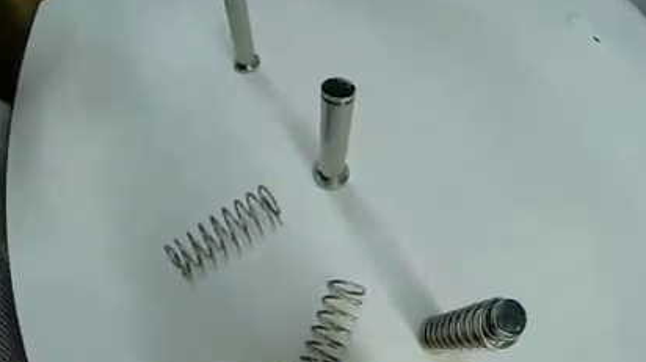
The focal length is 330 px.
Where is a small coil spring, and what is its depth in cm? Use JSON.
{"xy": [243, 223], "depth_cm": 14.8}
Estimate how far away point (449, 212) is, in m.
0.15
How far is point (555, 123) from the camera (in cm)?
17.0
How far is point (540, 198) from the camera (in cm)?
14.8
